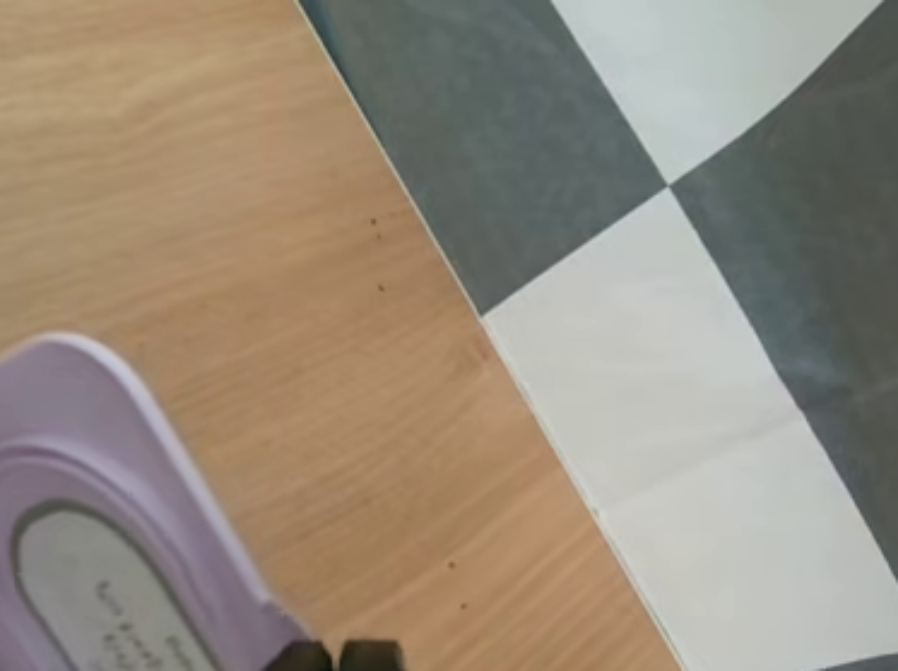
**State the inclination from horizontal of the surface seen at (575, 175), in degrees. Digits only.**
77

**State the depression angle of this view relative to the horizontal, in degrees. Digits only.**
50

